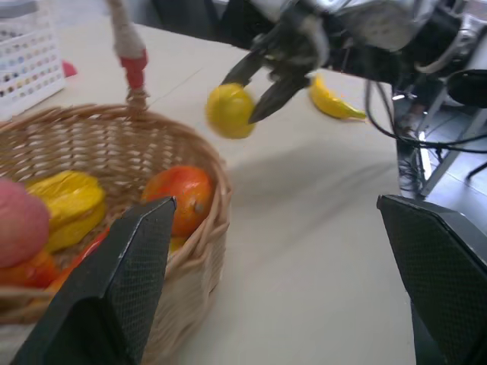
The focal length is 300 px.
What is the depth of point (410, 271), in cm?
8.3
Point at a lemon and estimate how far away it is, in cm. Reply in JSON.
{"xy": [230, 106], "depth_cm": 28.5}
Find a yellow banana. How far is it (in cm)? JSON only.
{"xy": [333, 106], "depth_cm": 52.6}
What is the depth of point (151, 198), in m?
0.238
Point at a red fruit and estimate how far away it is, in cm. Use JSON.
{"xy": [24, 214], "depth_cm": 19.4}
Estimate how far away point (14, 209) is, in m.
0.187
